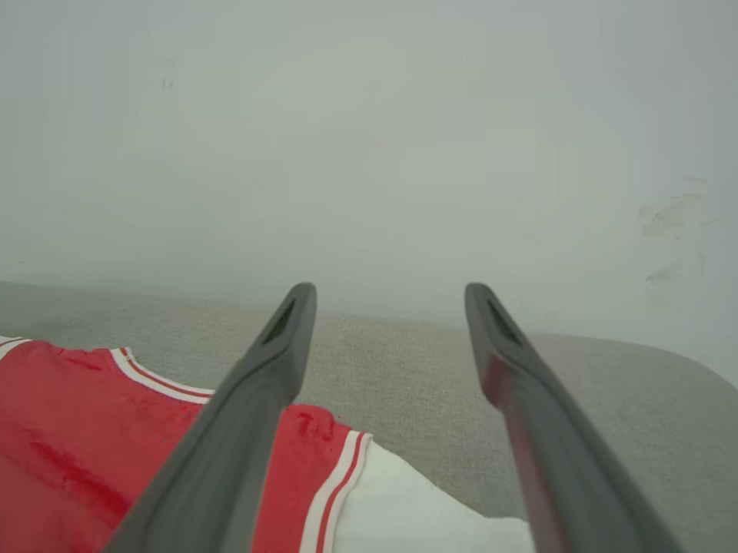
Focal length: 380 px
Question: Distance of the spot at pixel (458,382) from the lens?
Answer: 32.1cm.

Question: Distance of the spot at pixel (649,124) from the lens?
Answer: 46.7cm.

Question: Distance of the spot at pixel (68,34) from the lens?
Answer: 53.8cm.

Question: Distance of the spot at pixel (699,151) from the lens?
Answer: 46.9cm.

Question: Distance of the spot at pixel (397,140) from the lens?
Answer: 52.5cm.

